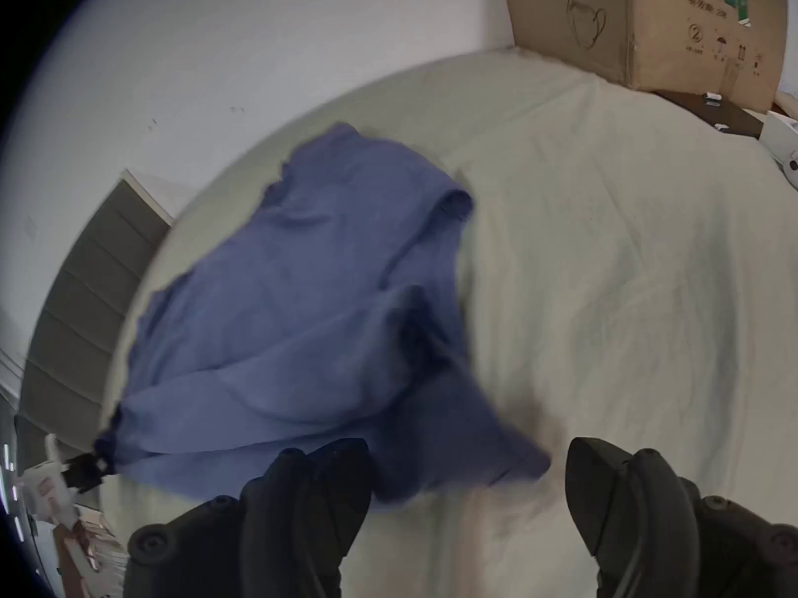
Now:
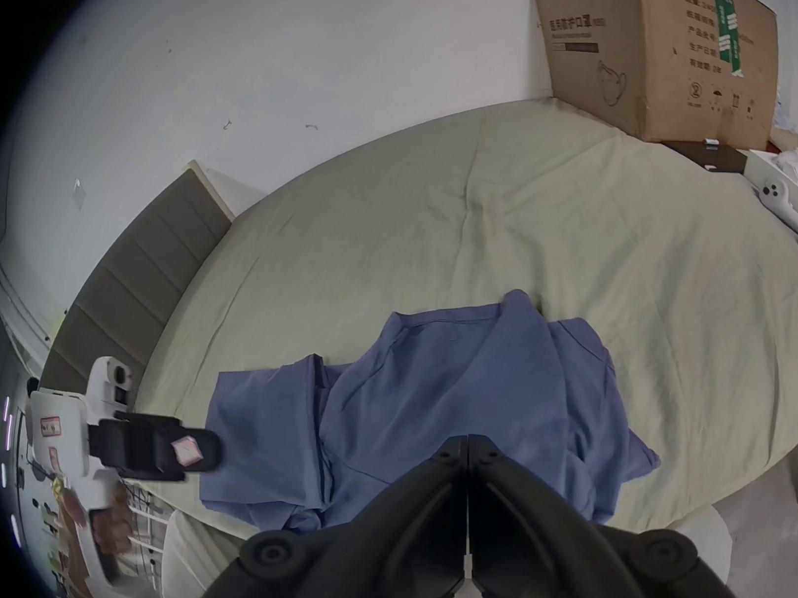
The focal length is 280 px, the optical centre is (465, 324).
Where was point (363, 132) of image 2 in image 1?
[294, 106]
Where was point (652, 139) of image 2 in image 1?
[642, 87]
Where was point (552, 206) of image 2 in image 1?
[497, 184]
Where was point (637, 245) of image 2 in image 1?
[640, 254]
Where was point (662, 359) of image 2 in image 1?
hidden
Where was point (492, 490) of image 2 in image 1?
on the gripper
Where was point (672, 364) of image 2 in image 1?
hidden
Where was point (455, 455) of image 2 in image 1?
on the gripper
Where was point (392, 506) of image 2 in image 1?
on the gripper
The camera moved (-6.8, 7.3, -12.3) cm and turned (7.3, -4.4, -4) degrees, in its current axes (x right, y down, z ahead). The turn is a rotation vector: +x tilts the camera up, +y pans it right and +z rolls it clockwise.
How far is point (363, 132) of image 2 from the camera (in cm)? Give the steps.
Same point in image 1: (294, 106)
Lens distortion: too large to triangulate
Depth by eye ≈ 86.3 cm
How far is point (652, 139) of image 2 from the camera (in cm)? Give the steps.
Same point in image 1: (642, 87)
Lens distortion: too large to triangulate
Depth by eye ≈ 44.7 cm
